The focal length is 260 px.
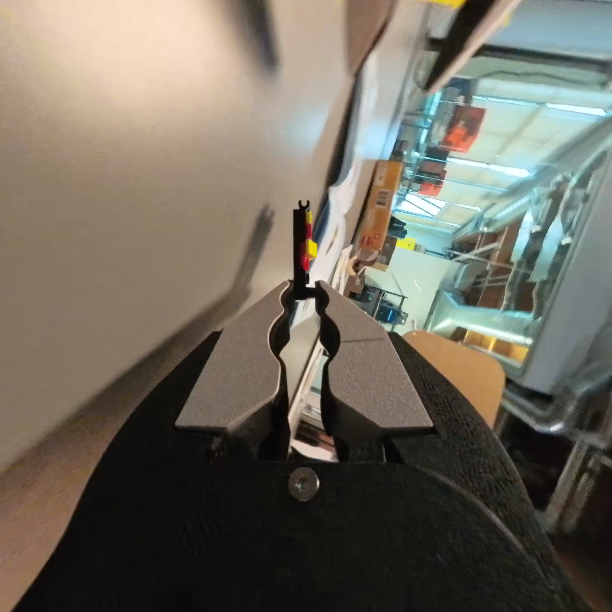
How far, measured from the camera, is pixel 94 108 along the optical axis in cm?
5.3

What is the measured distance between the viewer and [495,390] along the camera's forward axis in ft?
1.677

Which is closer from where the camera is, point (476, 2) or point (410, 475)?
point (410, 475)

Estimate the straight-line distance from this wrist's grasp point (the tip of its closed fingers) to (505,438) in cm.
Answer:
402.6

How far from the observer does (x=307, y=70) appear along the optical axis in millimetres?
131

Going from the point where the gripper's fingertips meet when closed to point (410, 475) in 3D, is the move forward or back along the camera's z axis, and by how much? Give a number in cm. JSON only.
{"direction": "back", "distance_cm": 10.2}

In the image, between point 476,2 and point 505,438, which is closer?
point 476,2

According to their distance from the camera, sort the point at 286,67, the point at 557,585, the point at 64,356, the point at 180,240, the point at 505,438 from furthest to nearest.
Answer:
the point at 505,438
the point at 286,67
the point at 180,240
the point at 64,356
the point at 557,585

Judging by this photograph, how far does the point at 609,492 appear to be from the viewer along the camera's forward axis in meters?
2.119

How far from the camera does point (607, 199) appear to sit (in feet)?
7.492

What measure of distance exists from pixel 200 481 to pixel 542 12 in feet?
13.024

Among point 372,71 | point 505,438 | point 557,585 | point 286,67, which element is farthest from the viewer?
point 505,438

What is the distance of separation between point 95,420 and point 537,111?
5.165 m

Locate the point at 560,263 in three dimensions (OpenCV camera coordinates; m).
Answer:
(2.939, -0.495, 2.965)

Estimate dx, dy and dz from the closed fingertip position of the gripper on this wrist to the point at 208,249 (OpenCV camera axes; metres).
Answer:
(-0.038, -0.009, -0.051)

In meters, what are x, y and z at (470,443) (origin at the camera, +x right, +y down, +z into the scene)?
(0.039, 0.032, 0.060)

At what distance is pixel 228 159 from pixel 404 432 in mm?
106

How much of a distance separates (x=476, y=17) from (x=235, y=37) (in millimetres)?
90

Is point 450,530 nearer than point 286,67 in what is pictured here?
Yes

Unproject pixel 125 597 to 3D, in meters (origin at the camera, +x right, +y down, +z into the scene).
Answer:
(-0.027, 0.043, 0.038)

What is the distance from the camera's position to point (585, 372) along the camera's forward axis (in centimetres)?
219.5

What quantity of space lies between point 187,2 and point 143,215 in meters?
0.054

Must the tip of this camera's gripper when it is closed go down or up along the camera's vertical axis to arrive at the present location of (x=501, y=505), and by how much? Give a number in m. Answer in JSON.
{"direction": "down", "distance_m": 0.053}

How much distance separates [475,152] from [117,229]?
5984 millimetres

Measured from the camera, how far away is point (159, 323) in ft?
0.297

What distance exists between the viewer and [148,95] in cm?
6.2

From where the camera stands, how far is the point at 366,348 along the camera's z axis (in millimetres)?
89
